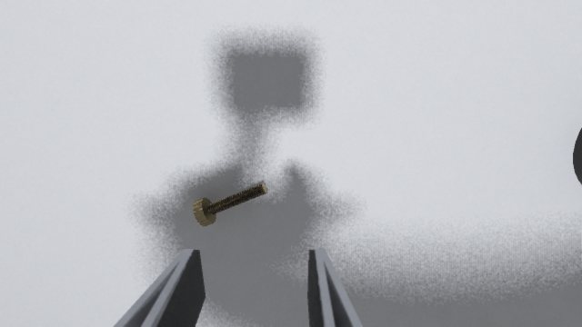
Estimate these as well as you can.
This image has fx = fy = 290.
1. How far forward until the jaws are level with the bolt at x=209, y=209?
10.9 centimetres.
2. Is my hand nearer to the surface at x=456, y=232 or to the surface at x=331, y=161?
The surface at x=331, y=161.
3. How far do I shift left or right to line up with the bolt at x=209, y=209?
Left by 4.6 centimetres.
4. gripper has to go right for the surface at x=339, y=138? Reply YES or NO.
YES.
